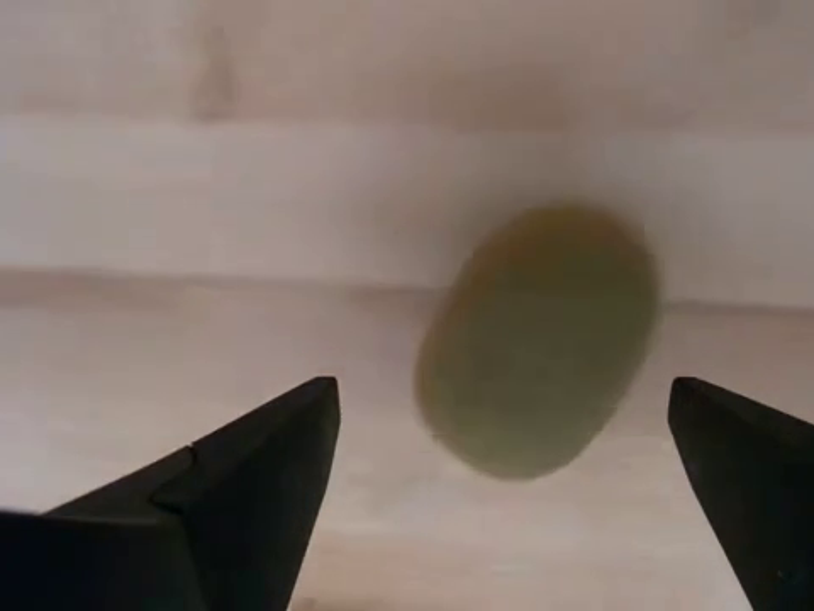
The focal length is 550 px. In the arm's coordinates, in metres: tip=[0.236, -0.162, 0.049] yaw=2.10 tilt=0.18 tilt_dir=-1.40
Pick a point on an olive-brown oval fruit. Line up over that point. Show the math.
Olive-brown oval fruit: pixel (540, 333)
Spot straight below the gripper: (527, 317)
Error right in the image: about 0.004 m
Error up in the image: about -0.006 m
Image right, in the arm's axes = (cos(yaw), sin(yaw)) = (cos(2.10), sin(2.10)) = (-0.505, 0.863)
Image up, in the arm's axes = (-sin(yaw), cos(yaw)) = (-0.863, -0.505)
Move = error right * image right + error up * image up = 0.004 * (-0.505, 0.863) + (-0.006) * (-0.863, -0.505) = (0.003, 0.006) m
New position = tip + move = (0.236, -0.162) + (0.003, 0.006) = (0.239, -0.156) m
Length of the move = sqrt(0.003^2 + 0.006^2) = 0.007 m
Lined up before moving (within 0.02 m)? 0.007 < 0.02, so yes
